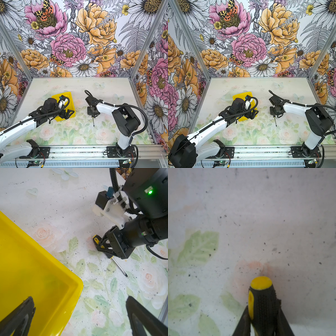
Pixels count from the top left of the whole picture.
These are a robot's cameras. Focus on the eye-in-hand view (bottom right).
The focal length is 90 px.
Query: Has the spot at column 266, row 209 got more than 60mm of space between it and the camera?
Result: yes
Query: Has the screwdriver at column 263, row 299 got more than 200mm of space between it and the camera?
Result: no
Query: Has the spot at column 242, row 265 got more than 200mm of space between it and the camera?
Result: no
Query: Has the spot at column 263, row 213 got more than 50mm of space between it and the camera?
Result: yes
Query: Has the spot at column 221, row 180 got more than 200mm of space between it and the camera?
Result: no
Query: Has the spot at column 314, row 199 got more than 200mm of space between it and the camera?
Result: no
